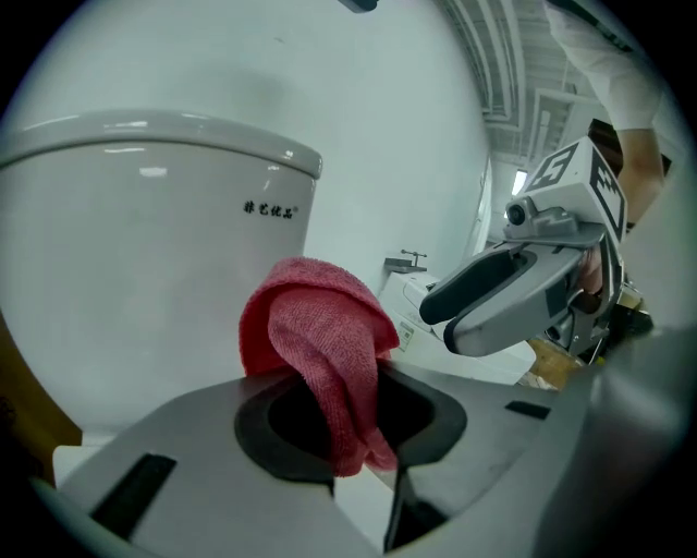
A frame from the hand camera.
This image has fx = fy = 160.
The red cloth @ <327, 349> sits 7.2 centimetres from the camera.
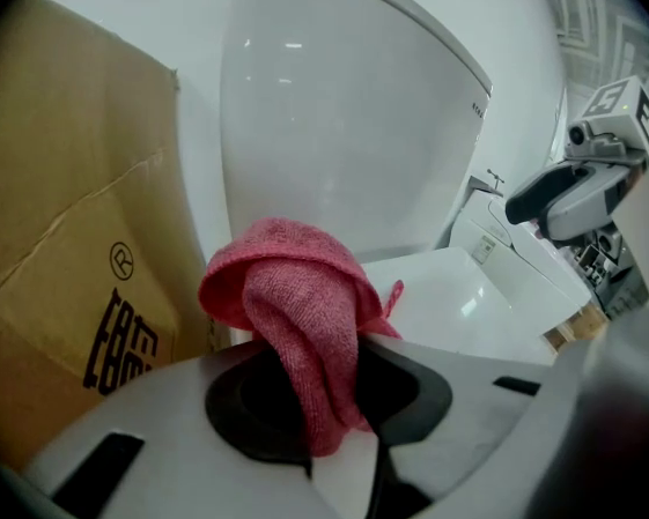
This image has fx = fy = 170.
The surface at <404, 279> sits 18.6 centimetres from the camera.
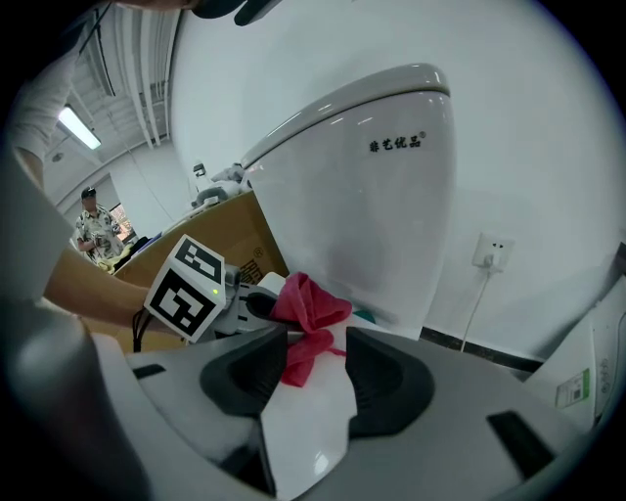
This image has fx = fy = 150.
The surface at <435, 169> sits 9.2 centimetres from the camera.
